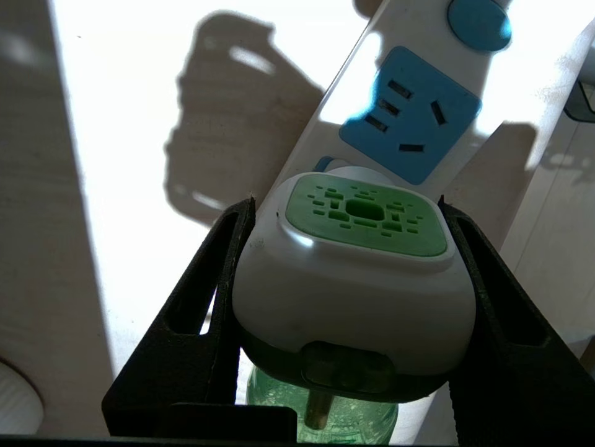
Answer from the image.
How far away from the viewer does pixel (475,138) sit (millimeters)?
148 millimeters
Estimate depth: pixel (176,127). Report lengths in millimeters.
176 millimeters
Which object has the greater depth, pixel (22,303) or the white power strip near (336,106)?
Pixel (22,303)
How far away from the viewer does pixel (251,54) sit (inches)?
6 inches
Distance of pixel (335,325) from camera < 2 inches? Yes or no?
No
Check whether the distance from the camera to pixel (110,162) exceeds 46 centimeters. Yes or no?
No
